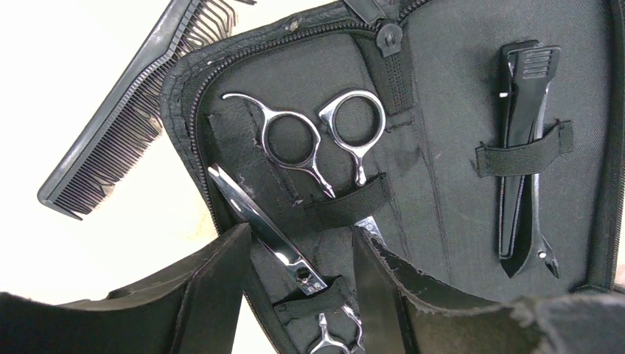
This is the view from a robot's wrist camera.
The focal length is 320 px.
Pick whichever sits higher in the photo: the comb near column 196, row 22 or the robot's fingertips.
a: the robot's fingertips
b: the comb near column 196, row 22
b
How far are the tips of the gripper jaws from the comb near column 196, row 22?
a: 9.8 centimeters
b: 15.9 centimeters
a
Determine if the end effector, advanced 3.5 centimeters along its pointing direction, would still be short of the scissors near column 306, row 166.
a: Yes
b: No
b
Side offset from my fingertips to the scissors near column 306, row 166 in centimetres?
0.3 centimeters to the right
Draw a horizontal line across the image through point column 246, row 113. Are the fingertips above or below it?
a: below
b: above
a
